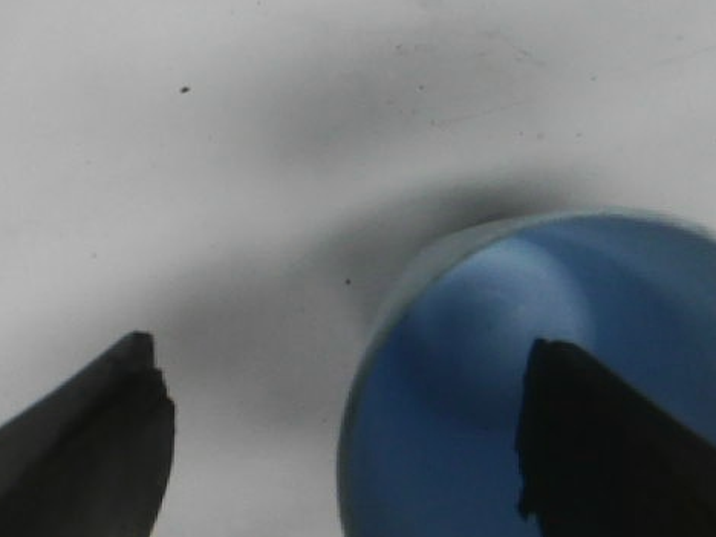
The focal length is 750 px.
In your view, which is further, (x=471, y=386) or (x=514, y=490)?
(x=471, y=386)

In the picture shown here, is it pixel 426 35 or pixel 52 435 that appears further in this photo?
pixel 426 35

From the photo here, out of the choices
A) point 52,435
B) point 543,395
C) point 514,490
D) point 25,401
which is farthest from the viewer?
point 25,401

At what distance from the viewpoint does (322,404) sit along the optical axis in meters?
0.19

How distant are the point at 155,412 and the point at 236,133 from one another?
89 millimetres

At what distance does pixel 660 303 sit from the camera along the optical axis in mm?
173

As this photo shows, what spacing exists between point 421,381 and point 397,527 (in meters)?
0.04

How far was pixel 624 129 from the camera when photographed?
186mm

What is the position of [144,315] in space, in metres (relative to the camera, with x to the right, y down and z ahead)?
(-0.053, 0.012, 0.187)

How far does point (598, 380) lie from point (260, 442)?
0.11 metres

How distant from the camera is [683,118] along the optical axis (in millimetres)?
187

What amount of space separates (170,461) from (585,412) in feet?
0.21

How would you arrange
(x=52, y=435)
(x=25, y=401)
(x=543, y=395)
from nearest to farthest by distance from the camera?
(x=52, y=435) → (x=543, y=395) → (x=25, y=401)

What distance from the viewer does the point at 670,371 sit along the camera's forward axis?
17.0 cm

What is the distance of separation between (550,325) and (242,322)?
77 mm

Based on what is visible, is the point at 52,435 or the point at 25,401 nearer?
the point at 52,435

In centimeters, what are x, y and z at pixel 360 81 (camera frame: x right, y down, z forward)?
(0.1, -4.6, 18.3)

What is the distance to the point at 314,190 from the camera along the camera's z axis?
0.18m

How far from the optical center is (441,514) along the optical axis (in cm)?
15.9

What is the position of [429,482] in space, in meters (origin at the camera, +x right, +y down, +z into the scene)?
(0.016, 0.047, 0.169)

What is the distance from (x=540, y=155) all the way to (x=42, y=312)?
0.13 m

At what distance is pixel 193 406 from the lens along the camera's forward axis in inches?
7.50

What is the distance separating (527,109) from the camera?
0.18 metres
